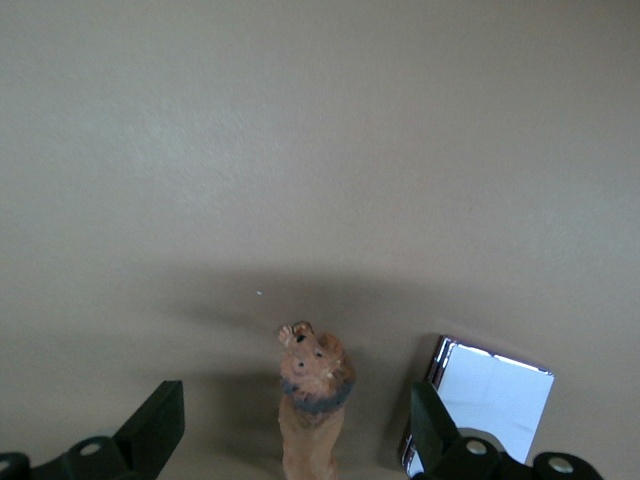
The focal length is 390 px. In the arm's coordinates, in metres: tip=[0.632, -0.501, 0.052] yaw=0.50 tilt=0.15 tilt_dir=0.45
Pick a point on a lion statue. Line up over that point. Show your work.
Lion statue: pixel (313, 399)
Spot straight below the gripper: (298, 390)
Error right in the picture ≈ 0.005 m
Error up in the picture ≈ -0.001 m
Picture right, in the arm's axes = (cos(yaw), sin(yaw)) = (cos(0.50), sin(0.50)) = (0.878, 0.479)
Picture up, in the arm's axes = (-sin(yaw), cos(yaw)) = (-0.479, 0.878)
Move = error right × picture right + error up × picture up = 0.005 × (0.878, 0.479) + (-0.001) × (-0.479, 0.878) = (0.005, 0.002) m
Target = tip + move = (0.632, -0.501) + (0.005, 0.002) = (0.637, -0.499) m
Length of the move = √(0.005² + 0.002²) = 0.005 m
Lined up before moving (within 0.02 m)? 0.005 < 0.02, so yes
